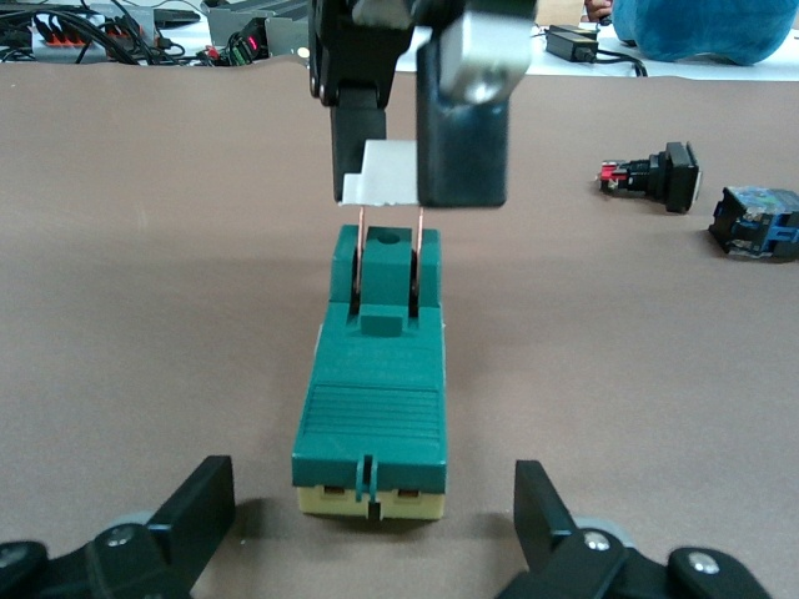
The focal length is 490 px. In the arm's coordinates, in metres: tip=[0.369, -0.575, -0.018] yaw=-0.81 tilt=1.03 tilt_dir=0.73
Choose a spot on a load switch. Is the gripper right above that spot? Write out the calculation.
Load switch: pixel (371, 399)
Where the gripper would land: (373, 487)
Gap right in the image ≈ 0.000 m
Gap up in the image ≈ 0.006 m
Image right, in the arm's axes = (cos(yaw), sin(yaw)) = (cos(-0.81), sin(-0.81)) = (0.689, -0.724)
Image up, in the arm's axes = (-sin(yaw), cos(yaw)) = (0.724, 0.689)
Move = gap right × image right + gap up × image up = 0.000 × (0.689, -0.724) + 0.006 × (0.724, 0.689) = (0.004, 0.004) m
Goal = tip + move = (0.369, -0.575) + (0.004, 0.004) = (0.373, -0.571) m
Length of the move = √(0.004² + 0.004²) = 0.006 m
Lined up (within 0.02 m)? 0.006 < 0.02, so yes
